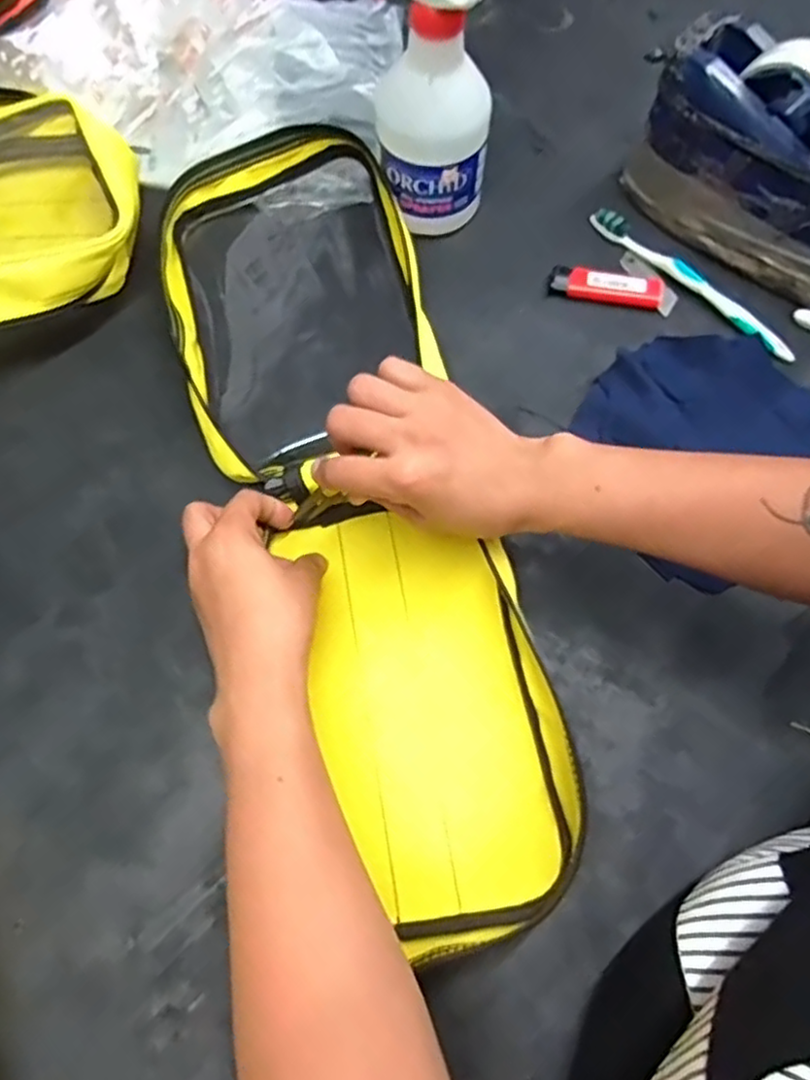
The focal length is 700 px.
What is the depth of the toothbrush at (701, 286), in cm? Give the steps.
Opposite edges: (590, 214), (795, 356)
Real size across the line of sight ≈ 18.1 cm
Size in the image = √((795 - 590)² + (356 - 214)²) = 249 px
Distance = focal length · real size / size in the image = 700 · 18.1 / 249 = 50.9 cm
